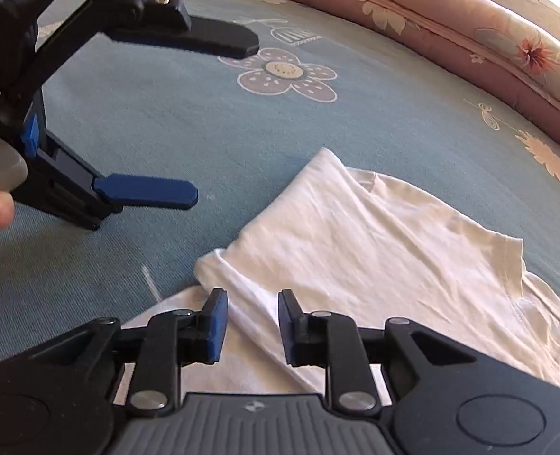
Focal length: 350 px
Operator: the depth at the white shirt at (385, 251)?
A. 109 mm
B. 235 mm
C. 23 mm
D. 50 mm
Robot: B
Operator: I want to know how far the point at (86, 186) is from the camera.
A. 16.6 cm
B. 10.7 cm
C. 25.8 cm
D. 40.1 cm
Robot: A
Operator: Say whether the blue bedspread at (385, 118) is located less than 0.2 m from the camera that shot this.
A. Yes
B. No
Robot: B
